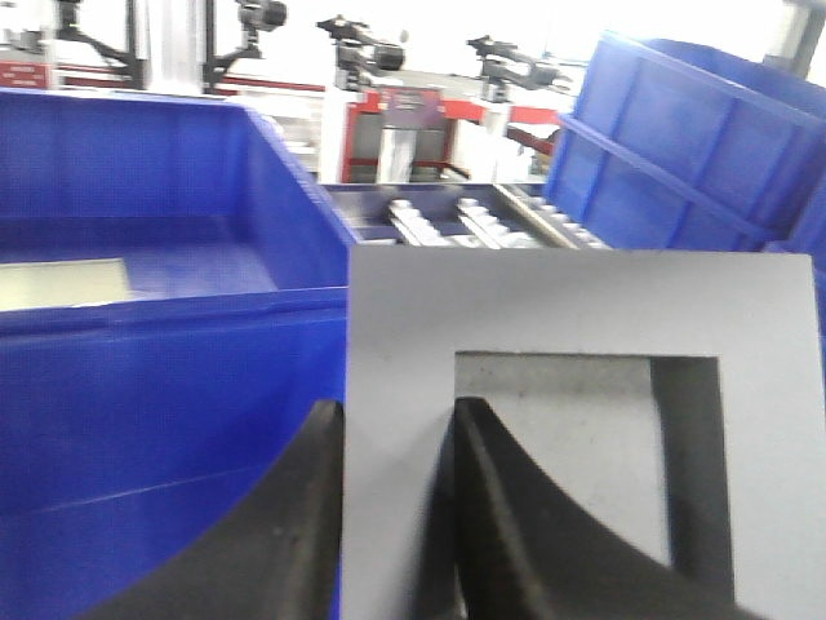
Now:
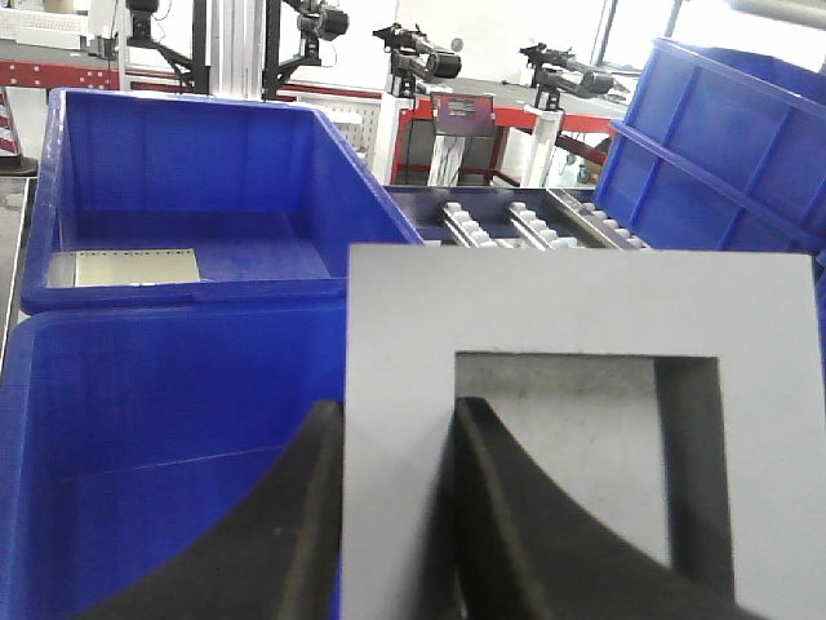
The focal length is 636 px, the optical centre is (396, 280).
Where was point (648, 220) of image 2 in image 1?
[597, 213]
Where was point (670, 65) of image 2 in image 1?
[614, 56]
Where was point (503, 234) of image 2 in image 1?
[453, 231]
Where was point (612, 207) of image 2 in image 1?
[562, 201]
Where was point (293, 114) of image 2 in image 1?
[225, 111]
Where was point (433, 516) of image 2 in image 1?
moved
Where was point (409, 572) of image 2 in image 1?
moved
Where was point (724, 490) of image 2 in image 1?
moved
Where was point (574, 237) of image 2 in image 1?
[525, 232]
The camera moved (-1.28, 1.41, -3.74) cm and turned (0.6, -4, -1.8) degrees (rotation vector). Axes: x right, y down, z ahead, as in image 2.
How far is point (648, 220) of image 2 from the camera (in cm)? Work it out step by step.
Match in image 1: (597, 213)
Lens distortion: small
Corrected for the turn = (597, 213) rotated by (-0.6, 4, 1.8) degrees = (649, 225)
Shift in y = 225 − 220 = 5 px, too small to triangulate
Depth ≈ 116.9 cm
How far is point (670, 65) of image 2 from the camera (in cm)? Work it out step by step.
Match in image 1: (614, 56)
Lens distortion: small
Corrected for the turn = (614, 56) rotated by (-0.6, 4, 1.8) degrees = (671, 65)
Shift in x = 671 − 670 = 1 px, too small to triangulate
Depth ≈ 109.5 cm
